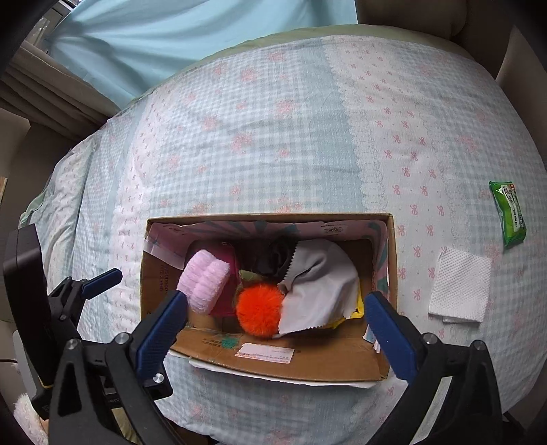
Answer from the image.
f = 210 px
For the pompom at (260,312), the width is 0.058 m.
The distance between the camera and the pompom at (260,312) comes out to 0.243 m.
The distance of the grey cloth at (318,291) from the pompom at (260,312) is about 0.074 m.
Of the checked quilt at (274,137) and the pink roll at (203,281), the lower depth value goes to the pink roll.
